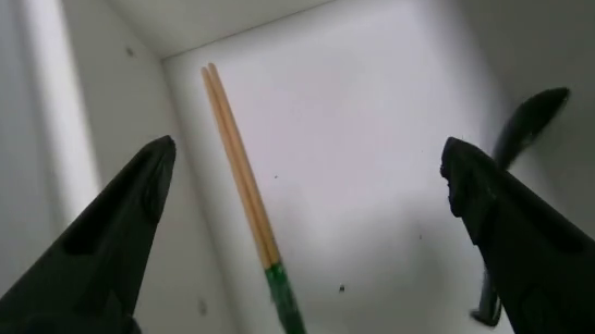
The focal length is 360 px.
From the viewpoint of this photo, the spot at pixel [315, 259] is 25.4 centimetres away.
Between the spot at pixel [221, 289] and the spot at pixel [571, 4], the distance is 32.4 centimetres.
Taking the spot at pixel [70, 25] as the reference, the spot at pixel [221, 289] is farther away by 8.8 centimetres.
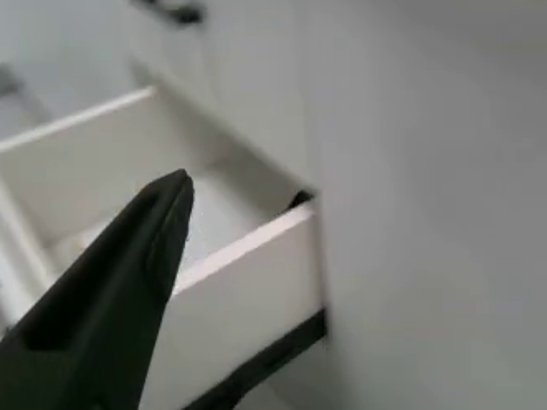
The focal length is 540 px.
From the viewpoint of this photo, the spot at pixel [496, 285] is 27.9 centimetres away.
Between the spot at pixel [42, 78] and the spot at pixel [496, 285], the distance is 131.2 centimetres.
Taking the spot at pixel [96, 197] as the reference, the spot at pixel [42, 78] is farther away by 66.0 centimetres.
